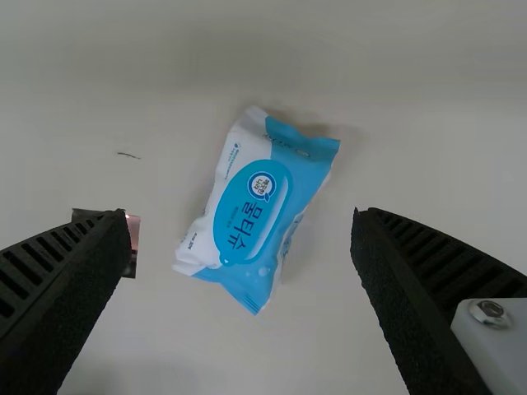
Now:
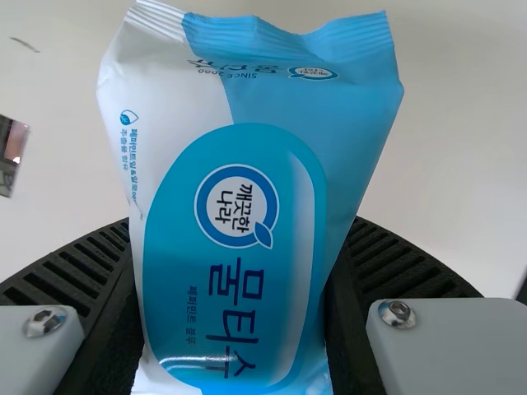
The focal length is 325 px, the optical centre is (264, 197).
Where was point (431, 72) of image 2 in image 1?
[455, 82]
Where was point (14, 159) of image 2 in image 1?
[134, 244]
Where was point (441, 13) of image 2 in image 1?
[449, 35]
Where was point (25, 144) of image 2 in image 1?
[139, 232]
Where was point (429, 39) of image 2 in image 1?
[445, 58]
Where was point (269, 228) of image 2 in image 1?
moved
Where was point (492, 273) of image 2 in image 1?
out of view
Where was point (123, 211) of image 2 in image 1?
hidden
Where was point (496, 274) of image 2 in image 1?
out of view
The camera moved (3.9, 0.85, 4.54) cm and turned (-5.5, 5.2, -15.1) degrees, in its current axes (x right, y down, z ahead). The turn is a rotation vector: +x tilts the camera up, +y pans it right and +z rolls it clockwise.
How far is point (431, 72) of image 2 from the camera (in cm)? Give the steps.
In image 1: (455, 82)
Lens distortion: small
With the camera's turn undone = (455, 82) rotated by (5.5, -5.2, 15.1) degrees = (449, 103)
Shift in y = 103 - 72 = 31 px
Pixels from centre = 103 - 197 = -94 px
Depth = (focal length * move down - pixels from centre * move ahead) / shift = (325 * 0.85 - (-94) * 4.54) / 31 = (276.25 - (-426.76)) / 31 = 703.01 / 31 = 22.7 cm
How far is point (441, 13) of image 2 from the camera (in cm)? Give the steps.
In image 1: (449, 35)
Lens distortion: small
With the camera's turn undone = (449, 35) rotated by (5.5, -5.2, 15.1) degrees = (458, 55)
Shift in y = 55 - 13 = 42 px
Pixels from centre = 55 - 197 = -142 px
Depth = (focal length * move down - pixels from centre * move ahead) / shift = (325 * 0.85 - (-142) * 4.54) / 42 = (276.25 - (-644.68)) / 42 = 920.93 / 42 = 21.9 cm
